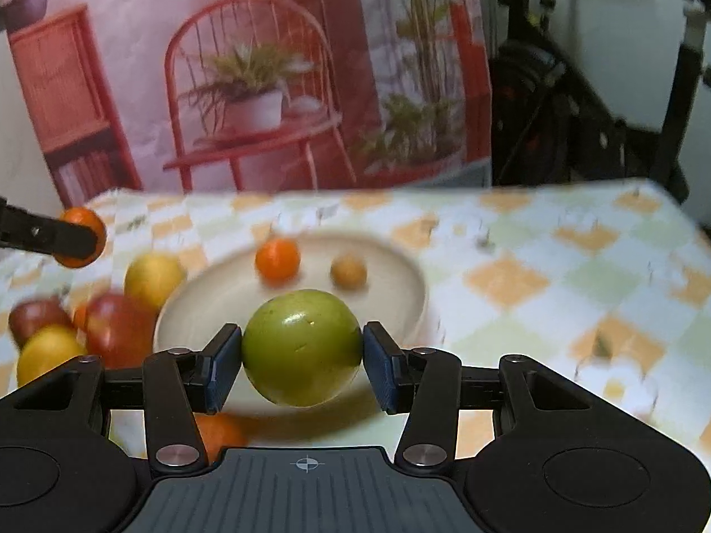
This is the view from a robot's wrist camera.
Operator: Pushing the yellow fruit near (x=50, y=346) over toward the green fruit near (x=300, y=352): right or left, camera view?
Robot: right
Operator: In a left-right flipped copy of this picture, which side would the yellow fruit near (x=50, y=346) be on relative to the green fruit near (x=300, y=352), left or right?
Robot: right
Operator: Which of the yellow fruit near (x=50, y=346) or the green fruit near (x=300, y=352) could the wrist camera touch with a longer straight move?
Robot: the yellow fruit
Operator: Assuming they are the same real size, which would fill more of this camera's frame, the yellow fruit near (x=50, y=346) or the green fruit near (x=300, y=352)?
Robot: the green fruit
